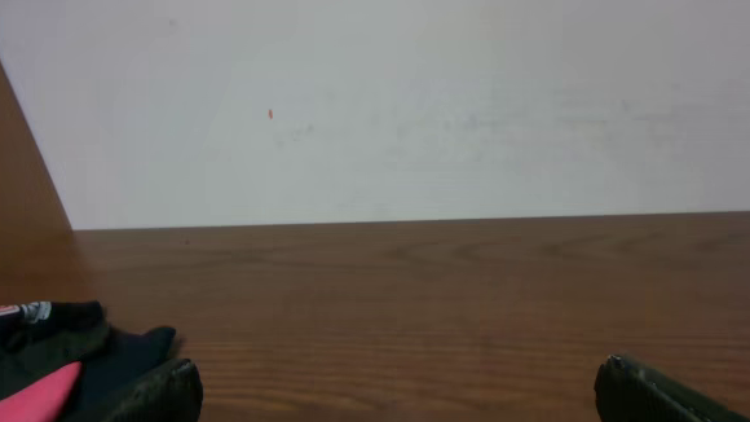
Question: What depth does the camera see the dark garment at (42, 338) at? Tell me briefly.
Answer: Approximately 0.386 m.

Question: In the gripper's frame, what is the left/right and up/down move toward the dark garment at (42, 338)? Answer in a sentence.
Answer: Go 0.333 m to the left and 0.188 m down.

